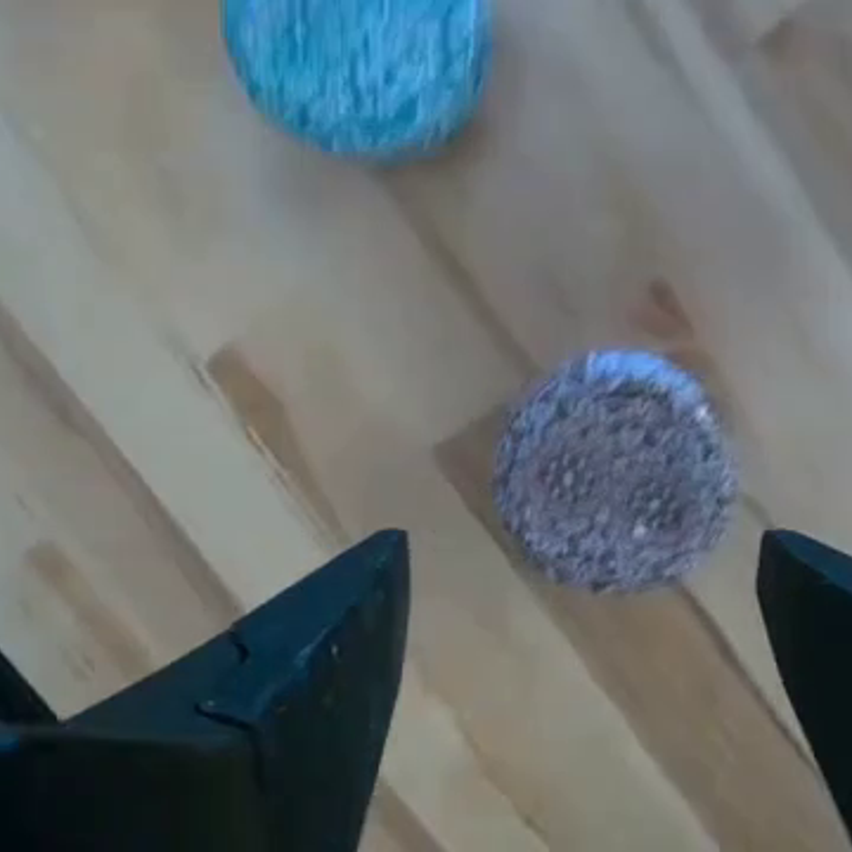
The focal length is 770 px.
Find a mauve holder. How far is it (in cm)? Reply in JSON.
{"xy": [616, 467], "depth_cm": 19.1}
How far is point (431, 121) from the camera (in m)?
0.183
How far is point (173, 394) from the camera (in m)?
0.245
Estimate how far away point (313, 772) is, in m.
0.069
